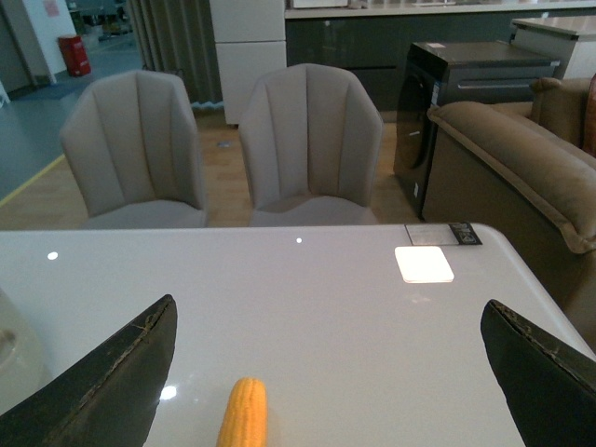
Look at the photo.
The corn at pixel (243, 428) lies roughly 0.317 m from the fingertips.
